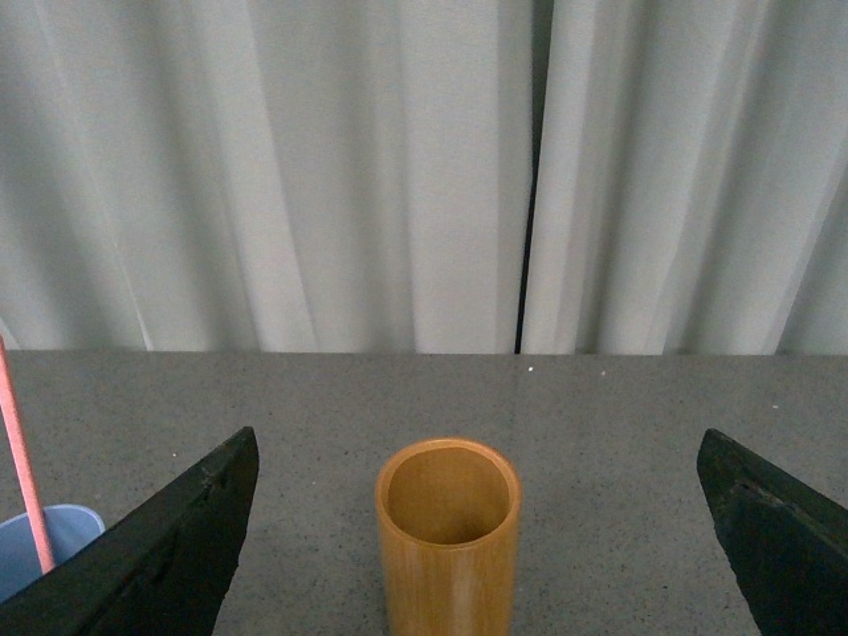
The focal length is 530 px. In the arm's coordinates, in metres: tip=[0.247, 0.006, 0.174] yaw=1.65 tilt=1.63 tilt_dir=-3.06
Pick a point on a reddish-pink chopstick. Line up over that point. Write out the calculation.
Reddish-pink chopstick: pixel (33, 509)
Spot straight below the gripper: below the image
Gap right in the image ≈ -0.234 m
Gap up in the image ≈ 0.135 m
Image right, in the arm's axes = (cos(yaw), sin(yaw)) = (cos(1.65), sin(1.65)) = (-0.079, 0.997)
Image up, in the arm's axes = (-sin(yaw), cos(yaw)) = (-0.997, -0.079)
Move = gap right · image right + gap up · image up = -0.234 · (-0.079, 0.997) + 0.135 · (-0.997, -0.079) = (-0.116, -0.244) m
Goal = tip + move = (0.247, 0.006) + (-0.116, -0.244) = (0.131, -0.238) m
Distance to move = √((-0.116)² + (-0.244)²) = 0.270 m
Lined up already (within 0.02 m)? 0.270 ≥ 0.02, so no
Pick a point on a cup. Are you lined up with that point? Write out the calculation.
Cup: pixel (448, 490)
Spot straight below the gripper: below the image
Gap right in the image ≈ 0.000 m
Gap up in the image ≈ 0.169 m
Image right, in the arm's axes = (cos(yaw), sin(yaw)) = (cos(1.65), sin(1.65)) = (-0.079, 0.997)
Image up, in the arm's axes = (-sin(yaw), cos(yaw)) = (-0.997, -0.079)
Move = gap right · image right + gap up · image up = 0.000 · (-0.079, 0.997) + 0.169 · (-0.997, -0.079) = (-0.168, -0.013) m
Goal = tip + move = (0.247, 0.006) + (-0.168, -0.013) = (0.079, -0.007) m
Distance to move = √((-0.168)² + (-0.013)²) = 0.169 m
Lined up (within 0.02 m)? 0.169 ≥ 0.02, so no
